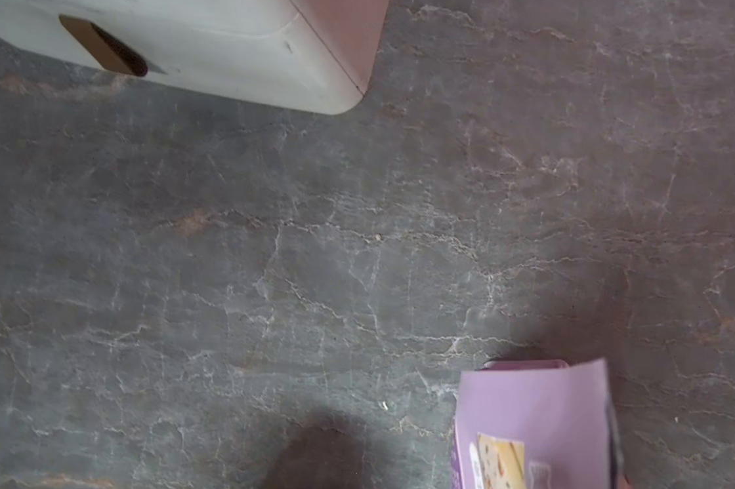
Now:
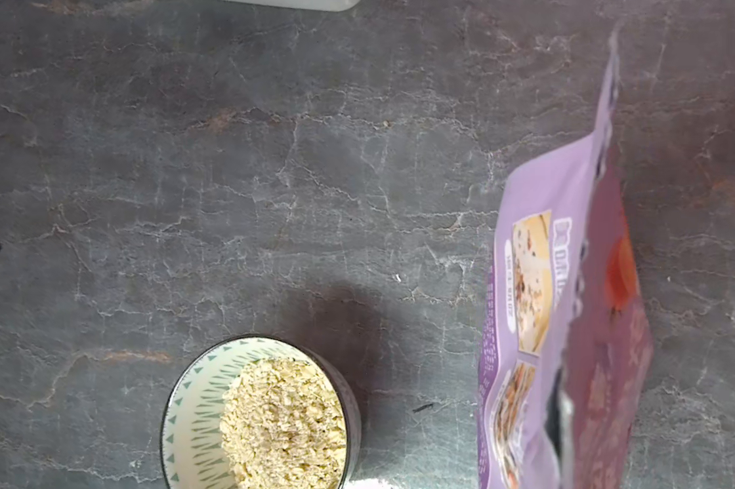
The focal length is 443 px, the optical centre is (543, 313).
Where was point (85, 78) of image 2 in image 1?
[39, 165]
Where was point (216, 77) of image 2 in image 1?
[191, 174]
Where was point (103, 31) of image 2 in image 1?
[64, 115]
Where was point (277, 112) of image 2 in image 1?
[258, 217]
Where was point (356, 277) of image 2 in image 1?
[337, 403]
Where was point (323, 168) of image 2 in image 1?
[306, 280]
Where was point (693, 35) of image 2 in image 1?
[703, 168]
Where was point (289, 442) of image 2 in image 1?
out of view
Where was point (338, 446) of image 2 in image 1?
out of view
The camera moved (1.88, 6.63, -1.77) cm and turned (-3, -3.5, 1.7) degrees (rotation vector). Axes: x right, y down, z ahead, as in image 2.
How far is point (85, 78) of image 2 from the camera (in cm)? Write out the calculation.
In image 1: (39, 165)
Lens distortion: small, but non-square pixels can throw off triangulation
Depth ~ 34.0 cm
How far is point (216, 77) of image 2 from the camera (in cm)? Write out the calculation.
In image 1: (191, 174)
Lens distortion: small, but non-square pixels can throw off triangulation
Depth ~ 32.9 cm
